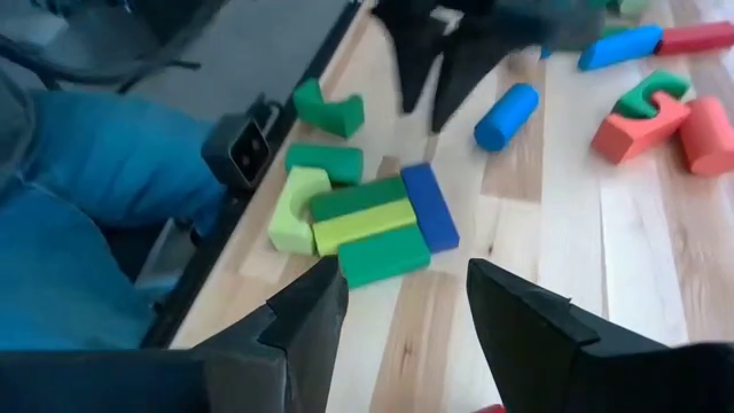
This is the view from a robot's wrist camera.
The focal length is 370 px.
camera-to-surface at (38, 220) distance - 571 mm.
distant one of the blue cylinder at (506, 115), the surface at (291, 325) - The blue cylinder at (506, 115).
d(the surface at (149, 31), the blue cylinder at (506, 115)) - 2434 mm.
the surface at (635, 150) camera distance - 294 mm.
range to the surface at (220, 57) - 1979 mm.
the surface at (151, 26) rearward offset from the surface at (400, 73) - 1721 mm.
the surface at (149, 31) camera distance - 2087 mm.
